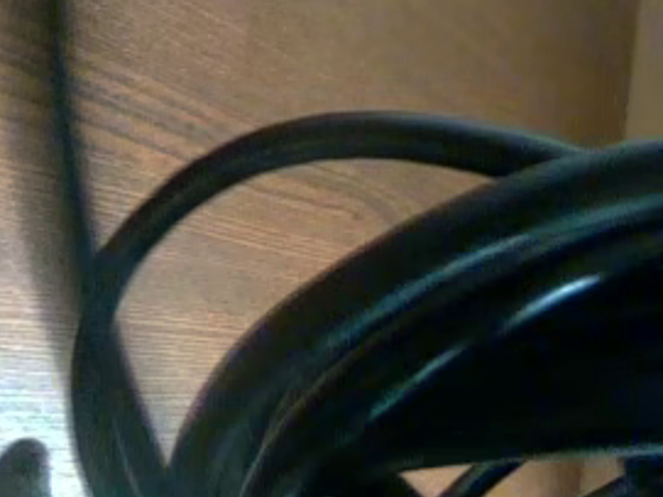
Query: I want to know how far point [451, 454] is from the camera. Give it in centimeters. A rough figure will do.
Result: 10
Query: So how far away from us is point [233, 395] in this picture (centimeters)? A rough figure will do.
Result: 10
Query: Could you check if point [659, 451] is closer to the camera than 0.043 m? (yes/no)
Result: No.
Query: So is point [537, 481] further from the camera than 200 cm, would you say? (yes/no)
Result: No.
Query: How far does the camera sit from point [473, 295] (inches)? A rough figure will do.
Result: 4
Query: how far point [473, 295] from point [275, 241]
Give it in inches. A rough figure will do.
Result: 12
